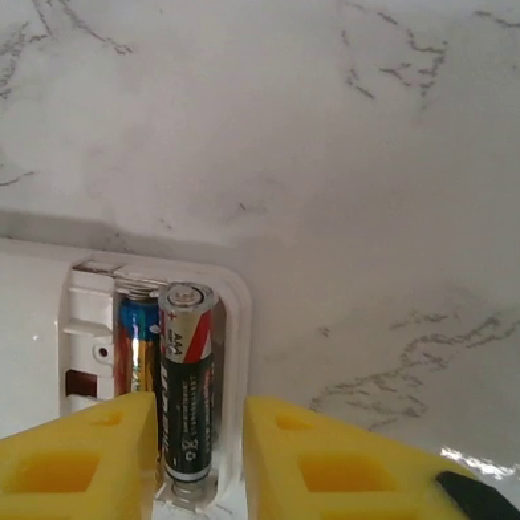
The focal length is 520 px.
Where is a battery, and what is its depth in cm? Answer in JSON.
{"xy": [187, 304], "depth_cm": 9.7}
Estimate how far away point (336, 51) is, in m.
0.099
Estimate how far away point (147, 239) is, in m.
0.118
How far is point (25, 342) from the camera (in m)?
0.110
